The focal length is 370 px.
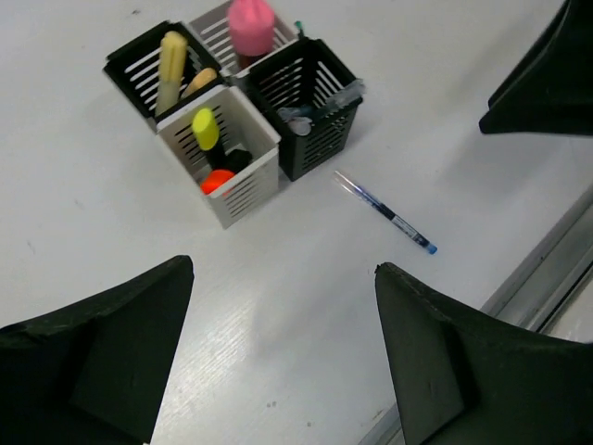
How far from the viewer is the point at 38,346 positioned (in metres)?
0.062

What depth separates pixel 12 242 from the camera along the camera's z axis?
0.385 m

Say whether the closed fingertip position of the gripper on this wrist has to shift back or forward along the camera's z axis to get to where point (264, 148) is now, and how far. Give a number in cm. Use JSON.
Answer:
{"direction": "forward", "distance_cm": 20.2}

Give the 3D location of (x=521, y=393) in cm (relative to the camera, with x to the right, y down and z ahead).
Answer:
(3.4, 2.5, 5.4)

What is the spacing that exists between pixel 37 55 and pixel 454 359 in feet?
1.859

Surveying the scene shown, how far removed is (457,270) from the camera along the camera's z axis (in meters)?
0.394

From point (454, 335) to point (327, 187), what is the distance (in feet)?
1.131

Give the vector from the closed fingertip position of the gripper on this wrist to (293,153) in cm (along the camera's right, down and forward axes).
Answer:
(0.3, -8.5, 19.5)

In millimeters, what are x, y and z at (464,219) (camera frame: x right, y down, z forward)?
(190, -7, 409)

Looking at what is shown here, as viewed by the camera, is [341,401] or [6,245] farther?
[6,245]

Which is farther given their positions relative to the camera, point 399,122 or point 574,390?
point 399,122

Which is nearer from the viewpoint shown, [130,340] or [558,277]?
[130,340]

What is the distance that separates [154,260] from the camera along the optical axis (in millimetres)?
386

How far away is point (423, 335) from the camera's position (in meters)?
0.092

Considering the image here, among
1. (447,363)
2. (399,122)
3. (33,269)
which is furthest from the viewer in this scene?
(399,122)

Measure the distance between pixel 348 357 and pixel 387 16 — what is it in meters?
0.433

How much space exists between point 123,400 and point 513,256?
420 mm

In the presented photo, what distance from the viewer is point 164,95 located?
374 millimetres

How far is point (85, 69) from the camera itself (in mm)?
444

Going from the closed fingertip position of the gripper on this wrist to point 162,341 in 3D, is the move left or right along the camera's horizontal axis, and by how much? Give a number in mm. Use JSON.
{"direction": "left", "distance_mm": 38}

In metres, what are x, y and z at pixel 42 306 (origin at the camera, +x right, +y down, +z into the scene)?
(-0.261, 0.083, 0.369)

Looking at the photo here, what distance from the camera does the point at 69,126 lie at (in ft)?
1.388

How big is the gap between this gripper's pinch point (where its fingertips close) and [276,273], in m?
0.240

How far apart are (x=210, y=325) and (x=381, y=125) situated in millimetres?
299

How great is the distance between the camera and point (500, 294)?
38.9 centimetres

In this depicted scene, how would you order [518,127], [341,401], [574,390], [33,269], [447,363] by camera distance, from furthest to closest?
[33,269], [341,401], [518,127], [447,363], [574,390]

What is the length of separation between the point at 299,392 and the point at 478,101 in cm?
40.1
